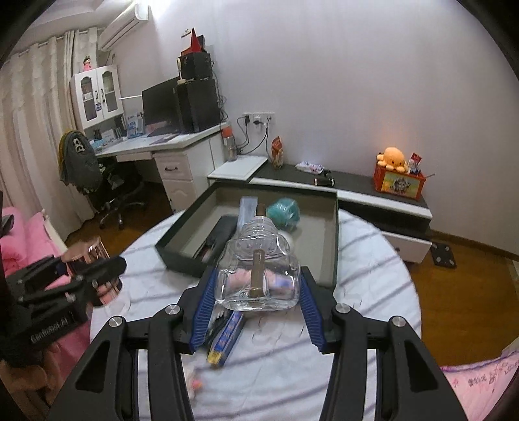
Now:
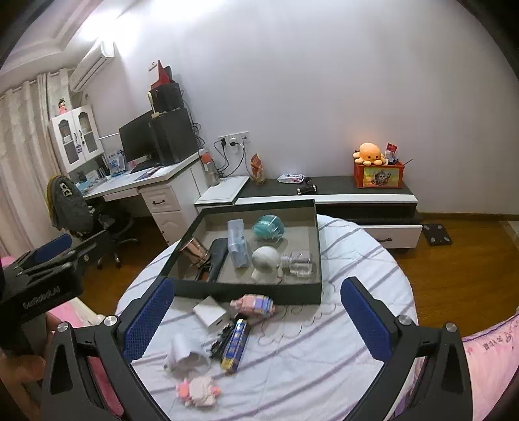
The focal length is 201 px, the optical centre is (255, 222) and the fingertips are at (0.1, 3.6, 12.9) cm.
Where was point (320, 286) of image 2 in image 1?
[333, 287]
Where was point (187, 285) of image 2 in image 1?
[185, 260]
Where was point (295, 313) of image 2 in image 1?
[299, 313]
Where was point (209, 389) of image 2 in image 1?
[190, 382]
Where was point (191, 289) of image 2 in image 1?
[188, 264]
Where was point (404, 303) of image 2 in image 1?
[412, 322]
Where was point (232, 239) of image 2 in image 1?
[242, 218]
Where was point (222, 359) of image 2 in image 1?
[209, 351]
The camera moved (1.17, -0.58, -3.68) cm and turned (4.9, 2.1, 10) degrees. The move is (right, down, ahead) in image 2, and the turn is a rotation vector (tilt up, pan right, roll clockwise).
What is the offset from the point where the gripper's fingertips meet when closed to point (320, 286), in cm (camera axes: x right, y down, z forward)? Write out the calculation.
In image 1: (333, 287)
Lens distortion: too large to triangulate
Depth ≈ 25.3 cm
Right of the camera ≈ 8.9 cm
Down from the camera ≈ 8.8 cm
Offset = (right, down, depth) - fingertips = (8.9, 8.8, 25.3) - (0.1, 3.6, 12.9) = (8.8, 5.2, 12.4) cm
Between the fingers? no
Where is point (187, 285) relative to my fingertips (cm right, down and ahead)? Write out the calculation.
In image 1: (185, 260)
Lens distortion: small
Corrected for the turn = (185, 260) rotated by (-4.9, -2.1, -10) degrees = (184, 291)
Parallax in y = 291 - 285 = 6 px, too small to triangulate
Depth ≈ 31.0 cm
Right of the camera ≈ -11.3 cm
Down from the camera ≈ 10.6 cm
Offset = (right, down, depth) - fingertips = (-11.3, 10.6, 31.0) - (0.1, 3.6, 12.9) = (-11.4, 7.0, 18.1) cm
Between the fingers? no
